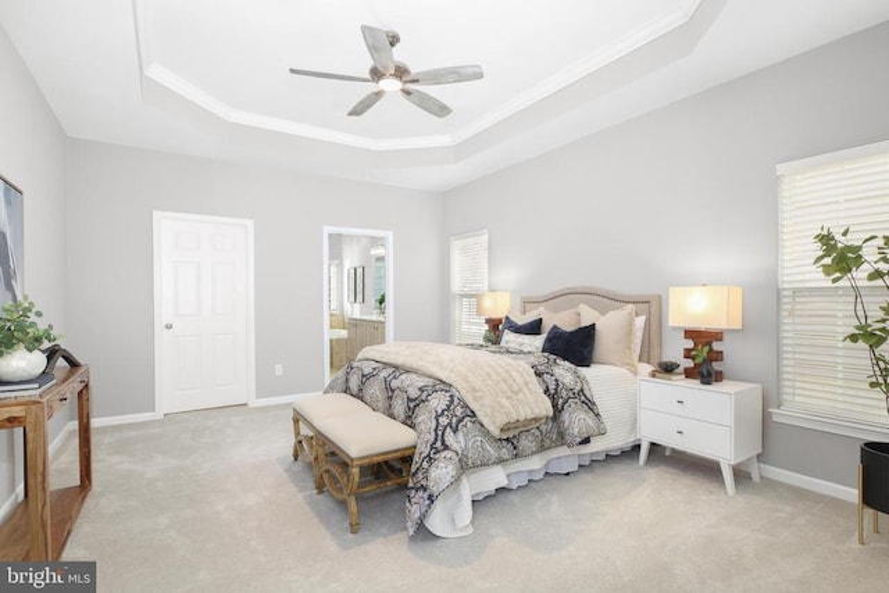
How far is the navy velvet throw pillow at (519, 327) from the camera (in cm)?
419.1
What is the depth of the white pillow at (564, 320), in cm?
407.4
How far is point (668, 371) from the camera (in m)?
3.209
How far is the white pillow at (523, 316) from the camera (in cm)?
456.8
